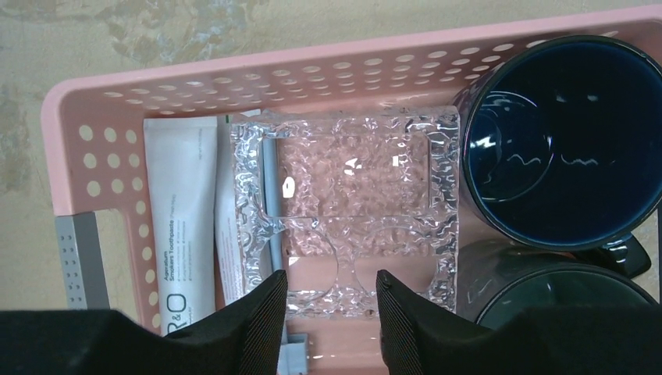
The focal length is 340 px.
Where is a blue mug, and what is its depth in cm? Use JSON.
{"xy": [561, 109], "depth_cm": 18.9}
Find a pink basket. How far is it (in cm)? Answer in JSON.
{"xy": [407, 69], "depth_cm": 17.8}
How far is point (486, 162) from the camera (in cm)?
22.0
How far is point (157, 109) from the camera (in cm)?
21.2
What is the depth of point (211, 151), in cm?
21.5
